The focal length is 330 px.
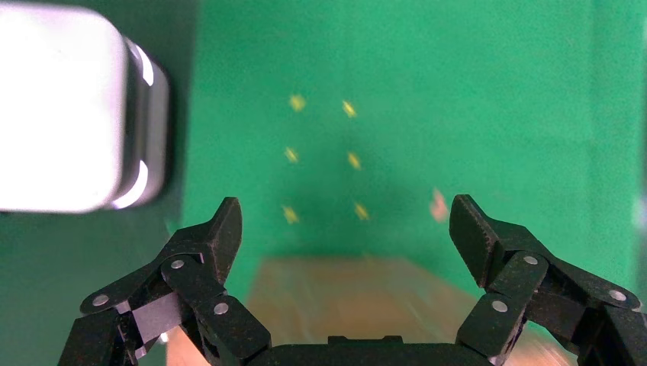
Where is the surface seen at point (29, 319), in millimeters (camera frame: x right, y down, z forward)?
(-363, 162, 404)

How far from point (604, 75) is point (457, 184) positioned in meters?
0.234

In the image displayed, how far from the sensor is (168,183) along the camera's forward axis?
406 mm

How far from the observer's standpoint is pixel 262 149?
15.95 inches

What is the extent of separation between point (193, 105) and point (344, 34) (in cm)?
20.4

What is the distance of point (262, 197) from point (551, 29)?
42.0cm

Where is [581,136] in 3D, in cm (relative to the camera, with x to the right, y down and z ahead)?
(32.0, -6.4, 41.3)

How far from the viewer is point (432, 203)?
0.407 metres

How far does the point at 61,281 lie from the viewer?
1.325ft

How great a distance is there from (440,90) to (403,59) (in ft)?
0.195

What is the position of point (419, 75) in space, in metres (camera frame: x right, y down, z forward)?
(0.115, -0.137, 0.410)

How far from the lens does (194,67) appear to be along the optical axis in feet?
1.322

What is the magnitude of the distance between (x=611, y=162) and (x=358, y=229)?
32.8cm

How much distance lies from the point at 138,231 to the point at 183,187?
78 mm

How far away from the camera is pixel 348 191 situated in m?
0.407

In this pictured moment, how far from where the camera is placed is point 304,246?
0.406 meters

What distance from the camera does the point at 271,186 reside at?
405mm

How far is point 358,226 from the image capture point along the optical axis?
0.406m
